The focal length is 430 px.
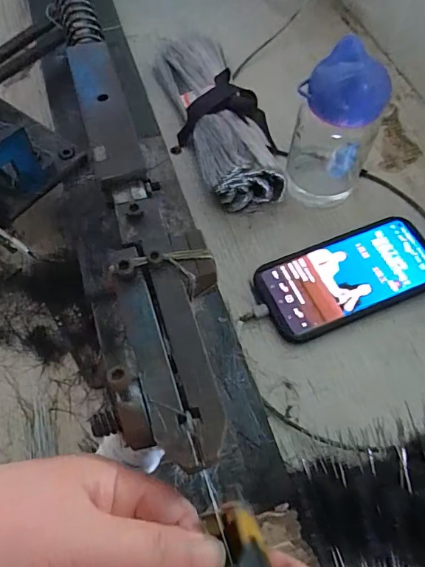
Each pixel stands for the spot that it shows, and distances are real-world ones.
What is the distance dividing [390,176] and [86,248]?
320 mm

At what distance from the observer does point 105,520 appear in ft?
0.52

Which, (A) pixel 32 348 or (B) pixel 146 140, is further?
(B) pixel 146 140

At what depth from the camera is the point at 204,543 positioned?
167 millimetres

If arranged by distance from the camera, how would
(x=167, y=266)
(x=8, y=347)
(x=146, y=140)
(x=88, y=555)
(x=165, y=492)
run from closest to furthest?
(x=88, y=555) → (x=165, y=492) → (x=167, y=266) → (x=8, y=347) → (x=146, y=140)

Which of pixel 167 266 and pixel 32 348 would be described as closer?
pixel 167 266

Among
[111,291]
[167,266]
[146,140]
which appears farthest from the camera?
[146,140]

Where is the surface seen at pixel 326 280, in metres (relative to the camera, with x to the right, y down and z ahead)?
(0.102, -0.003, 0.380)

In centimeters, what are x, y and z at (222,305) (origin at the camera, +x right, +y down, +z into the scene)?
(0.8, 1.7, 33.6)

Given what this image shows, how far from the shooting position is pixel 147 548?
158 mm

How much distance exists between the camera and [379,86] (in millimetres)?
325

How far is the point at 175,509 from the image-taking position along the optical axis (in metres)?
0.18

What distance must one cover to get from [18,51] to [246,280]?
324mm

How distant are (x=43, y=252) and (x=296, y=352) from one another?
25.5 cm

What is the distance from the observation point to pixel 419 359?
356 millimetres

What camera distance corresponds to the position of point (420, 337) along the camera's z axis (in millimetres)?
363

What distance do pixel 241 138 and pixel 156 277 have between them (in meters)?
0.23

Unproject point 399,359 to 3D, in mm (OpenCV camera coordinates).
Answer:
(157, 64, 357)

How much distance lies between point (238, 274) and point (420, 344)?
0.17m

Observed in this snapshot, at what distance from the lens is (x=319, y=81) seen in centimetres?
33.6

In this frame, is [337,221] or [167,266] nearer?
[167,266]

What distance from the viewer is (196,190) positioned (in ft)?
1.40

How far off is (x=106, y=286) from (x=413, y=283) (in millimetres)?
266
